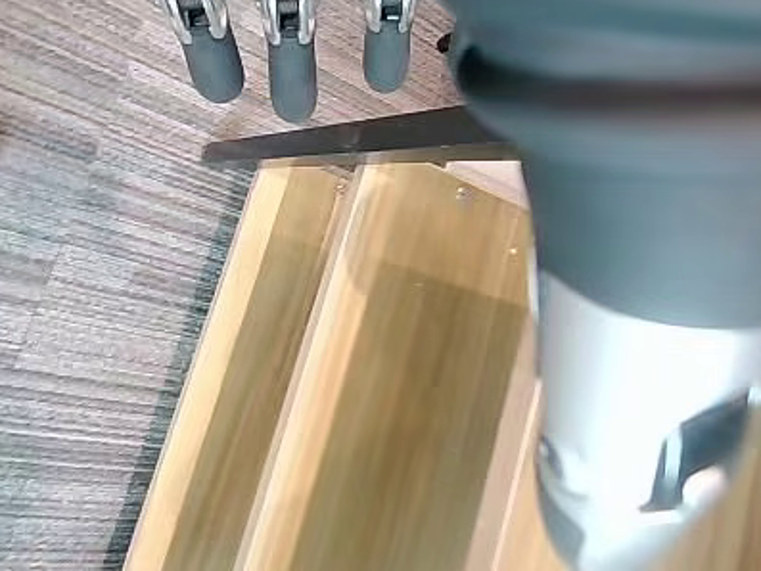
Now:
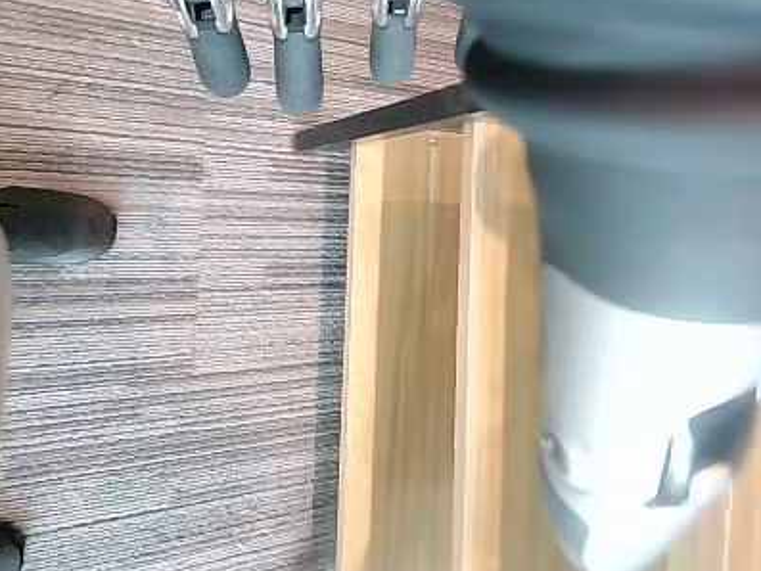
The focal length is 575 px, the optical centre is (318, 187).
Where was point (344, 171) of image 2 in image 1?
[245, 195]
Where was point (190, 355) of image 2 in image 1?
[18, 345]
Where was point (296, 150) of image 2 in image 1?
[203, 161]
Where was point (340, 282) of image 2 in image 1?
[208, 309]
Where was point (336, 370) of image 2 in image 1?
[175, 402]
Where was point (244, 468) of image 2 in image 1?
[40, 487]
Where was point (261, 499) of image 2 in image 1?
[50, 527]
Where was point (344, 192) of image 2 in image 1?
[239, 217]
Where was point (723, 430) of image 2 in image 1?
on the gripper
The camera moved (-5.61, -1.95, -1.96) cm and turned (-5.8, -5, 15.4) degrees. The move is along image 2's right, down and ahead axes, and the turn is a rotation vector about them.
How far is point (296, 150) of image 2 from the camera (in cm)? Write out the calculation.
In image 1: (203, 161)
Lens distortion: small
Corrected for the turn = (203, 161) rotated by (5.8, 5, -15.4) degrees = (243, 128)
Disparity in x = 243 - 296 = -53 px
Pixels from centre = 243 - 318 = -75 px
Depth = (focal length × move right - pixels from centre × move ahead) / disparity = (575 × (-5.61) - (-75) × (-1.96)) / (-53) = (-3225.75 - 147) / (-53) = -3372.75 / (-53) = 63.6 cm
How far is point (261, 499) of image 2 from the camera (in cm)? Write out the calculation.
In image 1: (50, 527)
Lens distortion: small
Corrected for the turn = (50, 527) rotated by (5.8, 5, -15.4) degrees = (204, 492)
Disparity in x = 204 - 261 = -57 px
Pixels from centre = 204 - 318 = -114 px
Depth = (focal length × move right - pixels from centre × move ahead) / disparity = (575 × (-5.61) - (-114) × (-1.96)) / (-57) = (-3225.75 - 223.44) / (-57) = -3449.19 / (-57) = 60.5 cm
